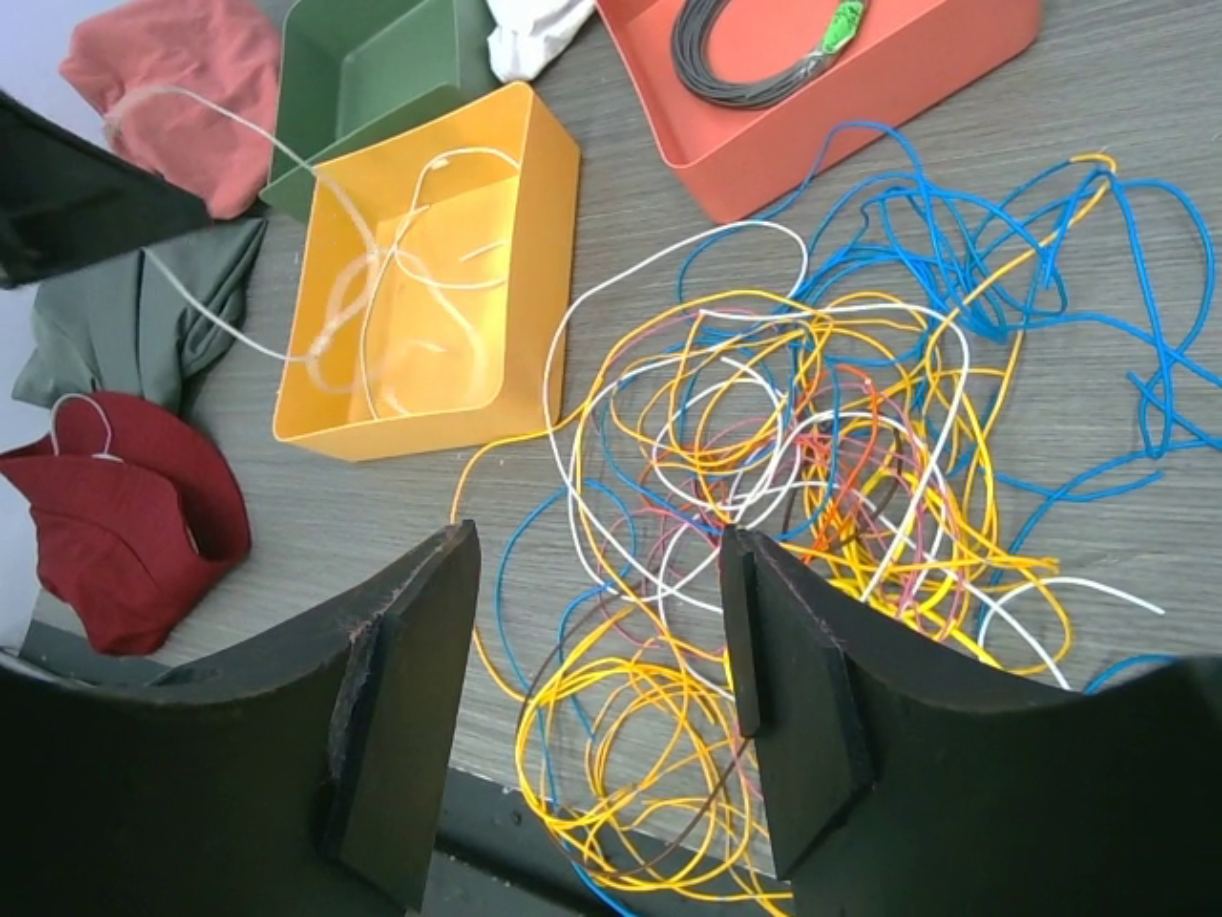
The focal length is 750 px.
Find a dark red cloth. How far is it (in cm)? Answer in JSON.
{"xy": [142, 533], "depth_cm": 54.7}
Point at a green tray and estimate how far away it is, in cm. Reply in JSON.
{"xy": [371, 67], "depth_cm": 62.8}
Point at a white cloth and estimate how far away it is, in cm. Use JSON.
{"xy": [537, 29], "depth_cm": 49.1}
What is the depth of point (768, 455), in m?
0.36
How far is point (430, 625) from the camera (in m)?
0.11
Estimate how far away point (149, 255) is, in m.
0.61
